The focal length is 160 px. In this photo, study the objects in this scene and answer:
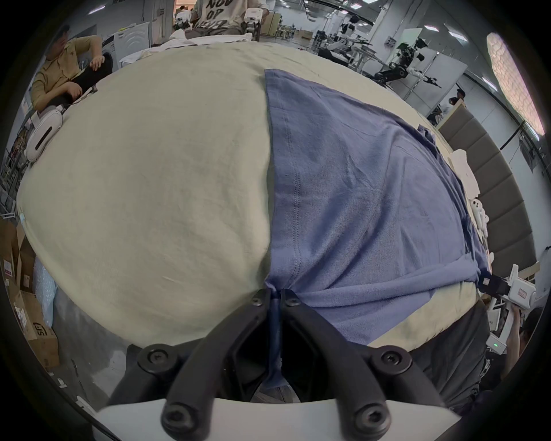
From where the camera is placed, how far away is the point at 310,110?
0.187 metres

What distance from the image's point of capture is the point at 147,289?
90mm

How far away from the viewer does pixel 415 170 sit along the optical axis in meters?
0.220

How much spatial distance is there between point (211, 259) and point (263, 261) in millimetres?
40

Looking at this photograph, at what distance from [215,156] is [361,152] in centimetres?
17.8

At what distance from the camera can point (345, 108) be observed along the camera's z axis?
0.728 feet

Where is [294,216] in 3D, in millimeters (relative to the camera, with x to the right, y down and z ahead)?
(16, -4, 134)

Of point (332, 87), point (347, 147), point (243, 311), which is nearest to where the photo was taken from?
point (243, 311)

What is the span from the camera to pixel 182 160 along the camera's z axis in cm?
13.0

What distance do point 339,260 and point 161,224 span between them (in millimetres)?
145

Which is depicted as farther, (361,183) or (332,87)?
(332,87)

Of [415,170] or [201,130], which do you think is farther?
[415,170]

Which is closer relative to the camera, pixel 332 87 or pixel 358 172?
pixel 358 172

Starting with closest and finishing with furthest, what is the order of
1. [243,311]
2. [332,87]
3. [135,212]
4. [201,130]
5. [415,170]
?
[243,311] < [135,212] < [201,130] < [415,170] < [332,87]

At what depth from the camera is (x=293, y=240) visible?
0.125 meters

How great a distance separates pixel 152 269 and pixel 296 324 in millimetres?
106

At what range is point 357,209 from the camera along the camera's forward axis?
146 mm

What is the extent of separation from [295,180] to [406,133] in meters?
0.383

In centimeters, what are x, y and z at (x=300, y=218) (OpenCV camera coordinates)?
(2.1, -0.2, 13.4)

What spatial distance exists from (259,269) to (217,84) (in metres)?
0.293

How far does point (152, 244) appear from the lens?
99mm

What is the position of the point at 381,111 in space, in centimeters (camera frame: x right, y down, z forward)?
(25.0, -26.0, 27.4)

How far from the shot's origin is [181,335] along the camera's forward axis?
9.3 cm
